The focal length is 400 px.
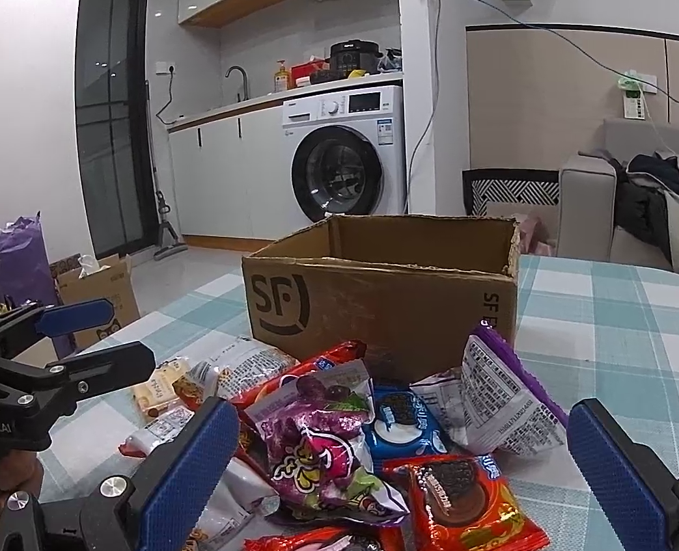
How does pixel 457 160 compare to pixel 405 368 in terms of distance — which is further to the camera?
pixel 457 160

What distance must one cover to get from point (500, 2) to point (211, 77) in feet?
6.86

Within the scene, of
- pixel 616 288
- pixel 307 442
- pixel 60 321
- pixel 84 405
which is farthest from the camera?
pixel 616 288

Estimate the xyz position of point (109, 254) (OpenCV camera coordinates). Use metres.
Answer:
(-1.562, -0.151, 2.366)

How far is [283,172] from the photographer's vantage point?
2069mm

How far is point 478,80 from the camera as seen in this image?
1830 mm

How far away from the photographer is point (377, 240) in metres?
0.40

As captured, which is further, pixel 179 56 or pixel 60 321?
pixel 179 56

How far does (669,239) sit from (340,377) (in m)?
1.24

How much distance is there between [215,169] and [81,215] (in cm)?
99.1

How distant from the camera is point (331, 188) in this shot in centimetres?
191.9

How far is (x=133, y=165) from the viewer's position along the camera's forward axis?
239.6 cm

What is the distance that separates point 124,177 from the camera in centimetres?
235.7

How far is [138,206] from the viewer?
8.186 ft

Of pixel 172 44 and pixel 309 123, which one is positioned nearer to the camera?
pixel 309 123

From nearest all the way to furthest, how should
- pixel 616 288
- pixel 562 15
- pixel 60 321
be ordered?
pixel 60 321
pixel 616 288
pixel 562 15

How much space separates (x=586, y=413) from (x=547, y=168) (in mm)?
2042

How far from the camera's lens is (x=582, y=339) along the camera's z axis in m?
0.31

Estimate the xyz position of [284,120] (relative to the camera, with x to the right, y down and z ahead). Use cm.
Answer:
(-28.6, -75.7, 184.8)

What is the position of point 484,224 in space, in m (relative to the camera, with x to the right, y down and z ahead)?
(0.130, -0.048, 0.343)

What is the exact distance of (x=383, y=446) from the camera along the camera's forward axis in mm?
201

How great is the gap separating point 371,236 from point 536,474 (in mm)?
277

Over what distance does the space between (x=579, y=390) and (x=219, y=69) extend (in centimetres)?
319.0
